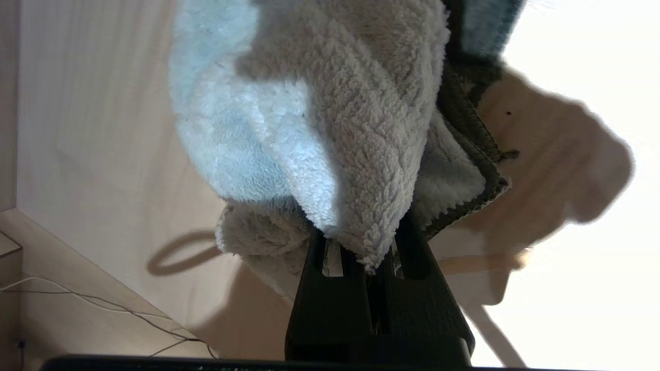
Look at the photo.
What's the distance from my viewpoint to pixel (605,142) (centimeters)? Just the number. Answer: 11.0
Estimate how far from the lens pixel (77,220) is. Give it in centimeters. Just the number. Answer: 21.0
Depth reading at pixel (553,262) (centimeters)? Just the number. Answer: 12.7
Tell me the distance from the camera to pixel (495,353). Give it in centimeters. Just the number. Answer: 14.6
Depth estimate for pixel (541,145), please. Give it in centimeters. Just the number. Answer: 11.5
How far into the scene is pixel (445,153), counting from the camera (centimeters)? Just the number. Answer: 11.4
